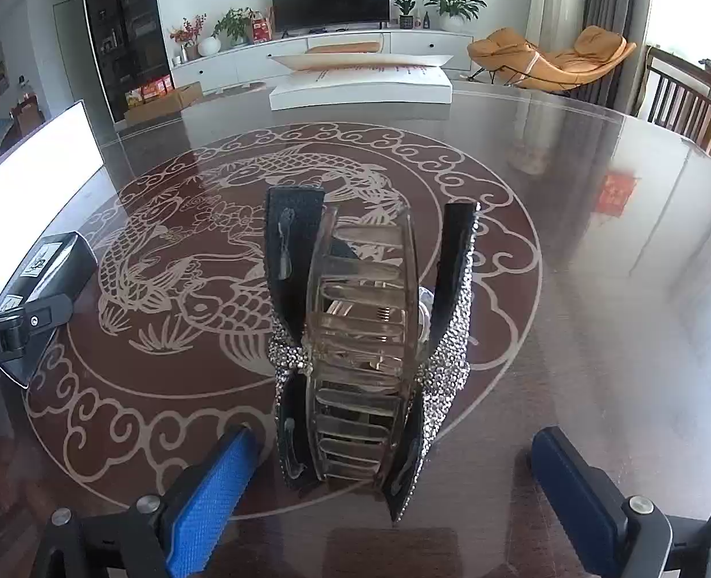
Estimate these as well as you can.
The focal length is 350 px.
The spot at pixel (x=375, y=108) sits 0.345 metres from the camera.
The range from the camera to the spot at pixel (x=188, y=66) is 2.336 metres.
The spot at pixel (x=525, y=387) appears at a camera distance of 0.121 metres.
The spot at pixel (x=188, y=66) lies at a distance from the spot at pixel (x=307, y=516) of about 3.329 metres.
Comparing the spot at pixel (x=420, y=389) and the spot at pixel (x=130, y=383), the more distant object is the spot at pixel (x=130, y=383).
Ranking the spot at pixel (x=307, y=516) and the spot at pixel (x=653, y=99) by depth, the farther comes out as the spot at pixel (x=653, y=99).
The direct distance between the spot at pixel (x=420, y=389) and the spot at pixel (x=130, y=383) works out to 0.136 metres.
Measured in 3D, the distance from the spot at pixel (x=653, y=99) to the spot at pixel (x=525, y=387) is 2.471 metres.
